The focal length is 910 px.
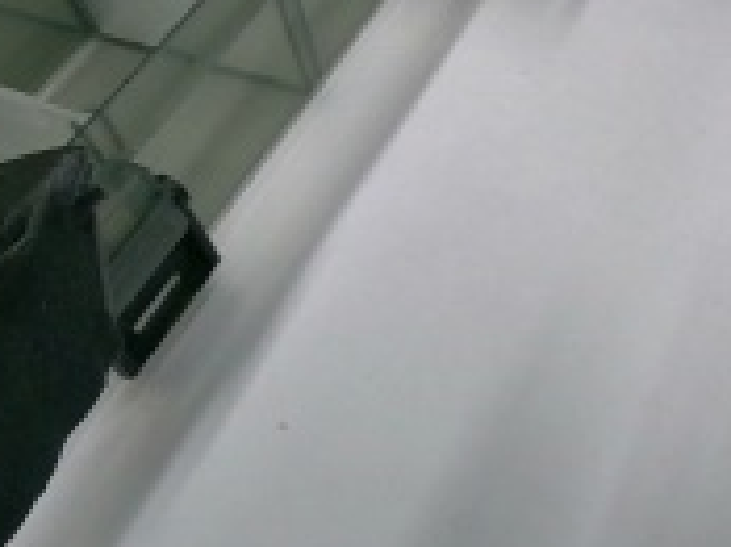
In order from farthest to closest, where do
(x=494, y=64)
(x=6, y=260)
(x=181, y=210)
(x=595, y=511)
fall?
(x=494, y=64), (x=181, y=210), (x=595, y=511), (x=6, y=260)

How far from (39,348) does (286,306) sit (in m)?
0.086

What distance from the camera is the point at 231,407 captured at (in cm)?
15.6

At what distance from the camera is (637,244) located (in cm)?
15.7

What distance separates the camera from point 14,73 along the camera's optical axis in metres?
0.205

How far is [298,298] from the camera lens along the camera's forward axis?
0.166 meters

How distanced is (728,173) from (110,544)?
0.404ft

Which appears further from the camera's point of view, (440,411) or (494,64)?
(494,64)

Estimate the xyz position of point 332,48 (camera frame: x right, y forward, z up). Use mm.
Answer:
(-7, 193, 48)

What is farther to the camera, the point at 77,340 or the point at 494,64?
the point at 494,64

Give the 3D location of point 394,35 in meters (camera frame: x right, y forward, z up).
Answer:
(0.007, 0.201, 0.053)

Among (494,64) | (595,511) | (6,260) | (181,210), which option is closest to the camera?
(6,260)

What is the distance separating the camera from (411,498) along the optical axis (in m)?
0.140

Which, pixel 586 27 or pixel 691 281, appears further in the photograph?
pixel 586 27

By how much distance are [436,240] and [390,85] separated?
0.043 meters

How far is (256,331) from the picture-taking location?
0.164 meters

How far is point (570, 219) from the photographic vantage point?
163 millimetres

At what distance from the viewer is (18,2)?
19.9 centimetres

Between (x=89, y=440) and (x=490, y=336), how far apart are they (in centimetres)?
7.0

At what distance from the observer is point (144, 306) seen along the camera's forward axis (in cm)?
15.6

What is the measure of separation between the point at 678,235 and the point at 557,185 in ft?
0.080

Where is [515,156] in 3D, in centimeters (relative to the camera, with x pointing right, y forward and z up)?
(2.9, 17.4, 2.3)

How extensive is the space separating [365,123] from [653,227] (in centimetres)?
6.3
